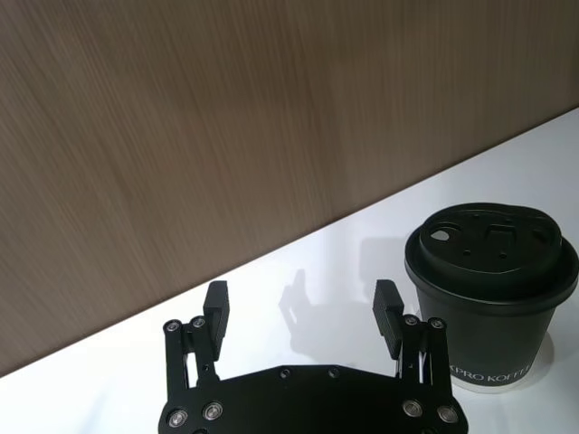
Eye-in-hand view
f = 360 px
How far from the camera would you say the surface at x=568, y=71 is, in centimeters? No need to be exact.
Approximately 55 centimeters
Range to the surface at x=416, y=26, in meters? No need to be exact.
Approximately 0.40 meters
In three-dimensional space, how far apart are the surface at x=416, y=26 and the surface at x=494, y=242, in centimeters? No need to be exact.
Approximately 31 centimeters
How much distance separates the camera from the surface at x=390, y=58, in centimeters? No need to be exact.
Approximately 40 centimeters
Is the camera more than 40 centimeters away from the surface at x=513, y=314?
Nope
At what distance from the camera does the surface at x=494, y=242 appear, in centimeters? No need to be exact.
Approximately 20 centimeters
